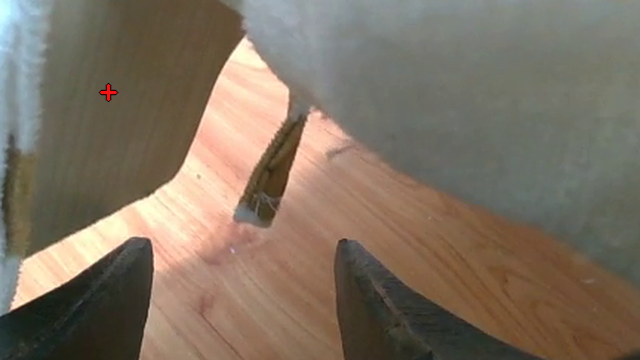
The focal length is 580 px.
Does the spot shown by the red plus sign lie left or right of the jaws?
Left
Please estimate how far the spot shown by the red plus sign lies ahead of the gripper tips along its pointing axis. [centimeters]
About 0.6 cm
